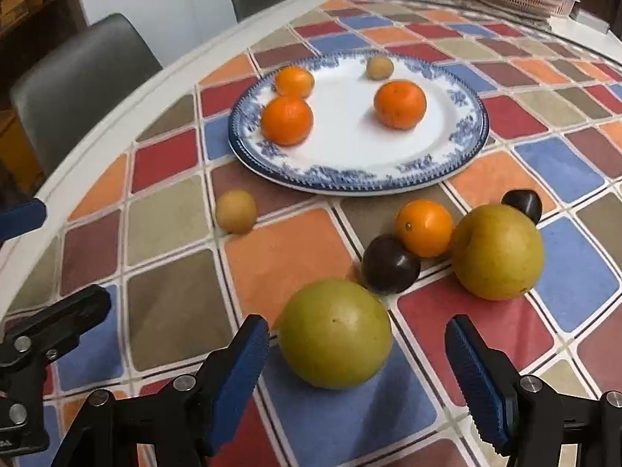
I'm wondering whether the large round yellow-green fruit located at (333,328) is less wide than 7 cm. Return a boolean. True
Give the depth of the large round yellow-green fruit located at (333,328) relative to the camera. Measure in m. 0.114 m
